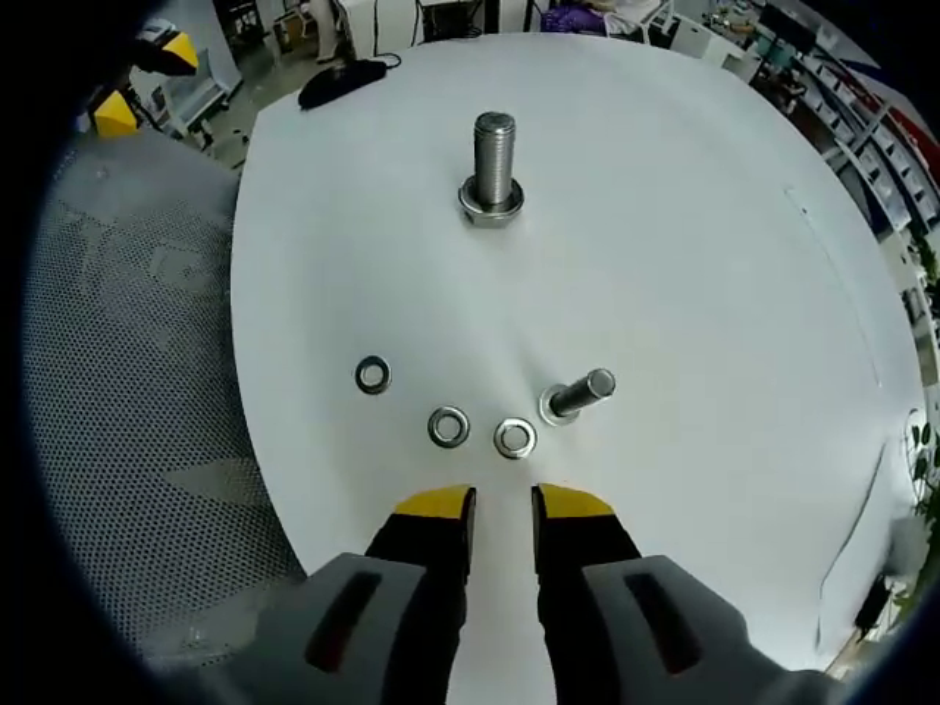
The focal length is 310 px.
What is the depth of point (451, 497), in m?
0.095
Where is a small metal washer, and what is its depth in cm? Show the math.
Location: (507, 425)
Edge pixels: (494, 439), (536, 439)
Span in the image = 536 - 494 = 42 px
Real span: about 2.0 cm
Distance = focal length * real span / span in the image = 310 * 2.0 / 42 = 14.8 cm
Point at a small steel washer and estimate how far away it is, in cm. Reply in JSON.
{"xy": [373, 360], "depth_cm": 15.1}
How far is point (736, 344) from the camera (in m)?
0.159
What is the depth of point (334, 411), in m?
0.144
